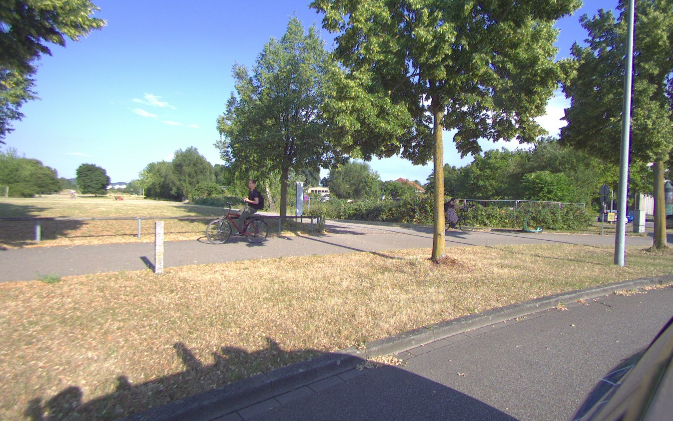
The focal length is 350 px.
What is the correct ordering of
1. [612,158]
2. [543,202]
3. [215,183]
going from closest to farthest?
[612,158], [543,202], [215,183]

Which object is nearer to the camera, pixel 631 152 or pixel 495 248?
pixel 631 152

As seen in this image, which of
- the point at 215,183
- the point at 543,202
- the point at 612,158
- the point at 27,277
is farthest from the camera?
the point at 215,183

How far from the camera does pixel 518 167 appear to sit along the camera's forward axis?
3660 centimetres

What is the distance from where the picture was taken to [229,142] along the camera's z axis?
14.2 meters

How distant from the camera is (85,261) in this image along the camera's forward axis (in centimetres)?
703

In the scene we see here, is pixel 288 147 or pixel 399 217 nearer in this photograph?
pixel 288 147

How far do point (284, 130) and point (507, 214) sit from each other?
1875 cm

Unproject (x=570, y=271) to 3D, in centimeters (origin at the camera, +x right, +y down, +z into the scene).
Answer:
(539, 140, 787)

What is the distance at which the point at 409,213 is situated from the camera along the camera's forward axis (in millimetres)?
26797

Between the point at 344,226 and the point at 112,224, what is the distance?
941 cm

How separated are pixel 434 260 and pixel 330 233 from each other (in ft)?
20.6

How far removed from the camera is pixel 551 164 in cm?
3214

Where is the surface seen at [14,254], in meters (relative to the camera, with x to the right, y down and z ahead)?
(-6.78, 0.99, 7.43)

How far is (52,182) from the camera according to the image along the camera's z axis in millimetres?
75190

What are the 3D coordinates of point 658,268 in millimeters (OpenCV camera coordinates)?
(7881, 1432, 8403)

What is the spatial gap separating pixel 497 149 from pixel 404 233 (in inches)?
2056

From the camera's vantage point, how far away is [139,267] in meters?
6.72

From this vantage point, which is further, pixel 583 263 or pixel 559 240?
pixel 559 240

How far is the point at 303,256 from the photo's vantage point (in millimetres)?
8426

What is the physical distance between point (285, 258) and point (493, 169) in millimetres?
56690

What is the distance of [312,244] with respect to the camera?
34.6 ft

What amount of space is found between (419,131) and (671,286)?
19.9 ft
